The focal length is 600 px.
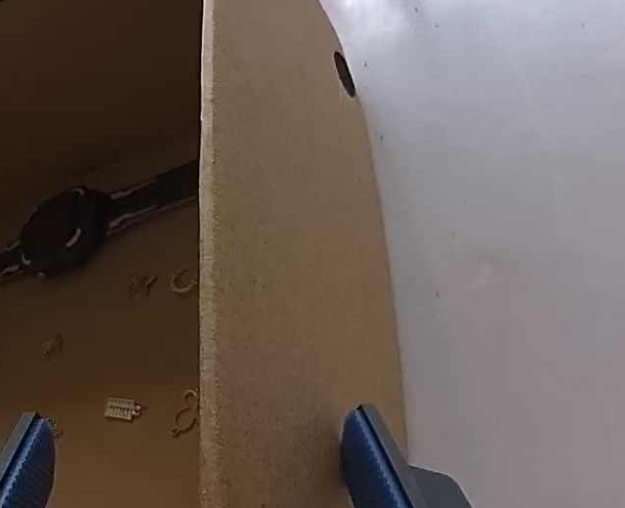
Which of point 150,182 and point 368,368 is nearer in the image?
point 368,368

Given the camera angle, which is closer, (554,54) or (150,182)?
(554,54)

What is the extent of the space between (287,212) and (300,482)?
5.5cm

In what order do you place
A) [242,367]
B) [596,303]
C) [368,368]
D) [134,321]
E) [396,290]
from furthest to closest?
[134,321] > [396,290] > [596,303] > [368,368] > [242,367]

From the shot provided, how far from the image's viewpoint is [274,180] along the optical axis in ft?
0.412

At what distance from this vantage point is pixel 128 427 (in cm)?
20.6

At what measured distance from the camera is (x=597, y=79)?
0.666 feet

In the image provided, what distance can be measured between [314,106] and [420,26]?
0.108 metres

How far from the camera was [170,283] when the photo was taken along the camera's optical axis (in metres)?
0.228

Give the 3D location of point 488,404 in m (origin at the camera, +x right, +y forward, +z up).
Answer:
(0.054, 0.172, -0.044)

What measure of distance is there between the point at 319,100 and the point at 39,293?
163 mm

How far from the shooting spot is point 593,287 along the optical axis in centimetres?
17.4

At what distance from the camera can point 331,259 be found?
0.477ft

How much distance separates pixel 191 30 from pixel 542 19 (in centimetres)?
14.3

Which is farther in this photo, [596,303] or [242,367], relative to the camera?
[596,303]

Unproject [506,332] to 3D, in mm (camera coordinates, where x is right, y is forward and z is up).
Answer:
(61, 179, -23)

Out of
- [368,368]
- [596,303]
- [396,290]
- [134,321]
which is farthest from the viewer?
[134,321]

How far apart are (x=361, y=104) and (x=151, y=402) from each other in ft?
0.468

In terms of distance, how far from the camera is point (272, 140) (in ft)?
0.433

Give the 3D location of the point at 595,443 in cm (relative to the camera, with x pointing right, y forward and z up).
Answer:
(8.3, 15.4, -5.2)

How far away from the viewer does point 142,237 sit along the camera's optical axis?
243mm

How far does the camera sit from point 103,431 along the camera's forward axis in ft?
0.687

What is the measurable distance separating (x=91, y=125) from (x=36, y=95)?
0.029m
